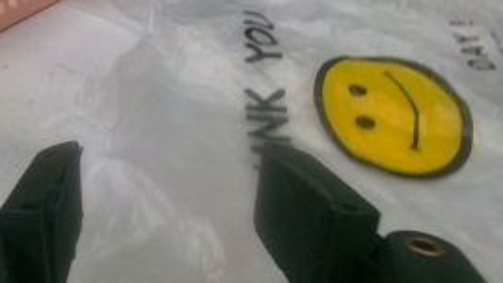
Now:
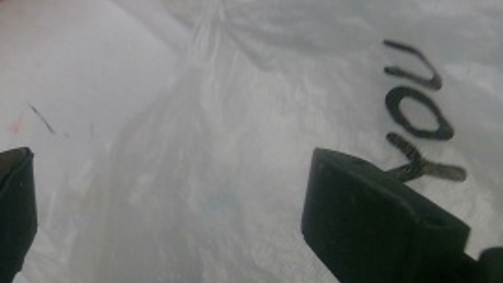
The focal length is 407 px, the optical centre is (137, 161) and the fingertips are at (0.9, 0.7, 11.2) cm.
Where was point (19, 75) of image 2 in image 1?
[46, 52]
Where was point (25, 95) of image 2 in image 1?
[53, 60]
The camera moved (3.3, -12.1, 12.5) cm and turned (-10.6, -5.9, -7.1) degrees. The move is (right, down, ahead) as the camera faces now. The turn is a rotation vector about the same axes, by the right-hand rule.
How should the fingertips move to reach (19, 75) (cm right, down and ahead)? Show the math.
In image 1: (46, 52)
Lens distortion: small
Without the rotation = (46, 52) rotated by (10.6, 5.9, 7.1) degrees = (104, -40)
Disparity in y = -40 − 75 = -115 px
Pixels from centre = -40 − 161 = -201 px
Depth = (focal length × move down − pixels from centre × move ahead) ÷ disparity = (407 × (-12.1) − (-201) × 12.5) ÷ (-115) = (-4924.7 − (-2512.5)) ÷ (-115) = -2412.2 ÷ (-115) = 21.0 cm
Right of the camera = (x − centre x) × depth ÷ focal length = (19 − 137) × 21.0 ÷ 407 = -6.1 cm
Down from the camera = (y − centre y) × depth ÷ focal length = (75 − 161) × 21.0 ÷ 407 = -4.4 cm
Offset = (right, down, depth) − fingertips = (-6.1, -4.4, 21.0) − (0.9, 0.7, 11.2) = (-7.0, -5.1, 9.8) cm
Is that point where the fingertips would close? no
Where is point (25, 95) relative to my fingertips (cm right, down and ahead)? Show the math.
In image 1: (53, 60)
Lens distortion: small
Without the rotation = (53, 60) rotated by (10.6, 5.9, 7.1) degrees = (110, -30)
Disparity in y = -30 − 95 = -125 px
Pixels from centre = -30 − 161 = -191 px
Depth = (focal length × move down − pixels from centre × move ahead) ÷ disparity = (407 × (-12.1) − (-191) × 12.5) ÷ (-125) = (-4924.7 − (-2387.5)) ÷ (-125) = -2537.2 ÷ (-125) = 20.3 cm
Right of the camera = (x − centre x) × depth ÷ focal length = (25 − 137) × 20.3 ÷ 407 = -5.6 cm
Down from the camera = (y − centre y) × depth ÷ focal length = (95 − 161) × 20.3 ÷ 407 = -3.3 cm
Offset = (right, down, depth) − fingertips = (-5.6, -3.3, 20.3) − (0.9, 0.7, 11.2) = (-6.5, -4.0, 9.1) cm
Is that point where the fingertips would close? no
